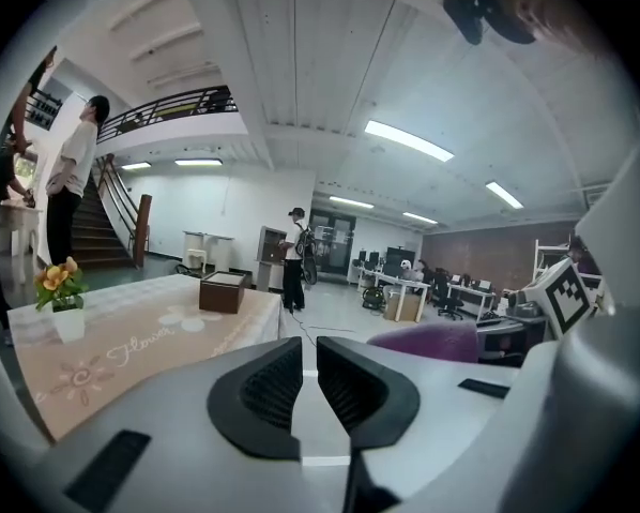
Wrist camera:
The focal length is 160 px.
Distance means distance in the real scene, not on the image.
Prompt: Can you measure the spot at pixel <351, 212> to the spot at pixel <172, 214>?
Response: About 4.87 meters.

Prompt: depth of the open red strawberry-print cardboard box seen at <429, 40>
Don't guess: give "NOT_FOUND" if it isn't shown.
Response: NOT_FOUND

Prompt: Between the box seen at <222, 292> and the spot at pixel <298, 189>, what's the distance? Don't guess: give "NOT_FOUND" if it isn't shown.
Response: About 3.36 meters.

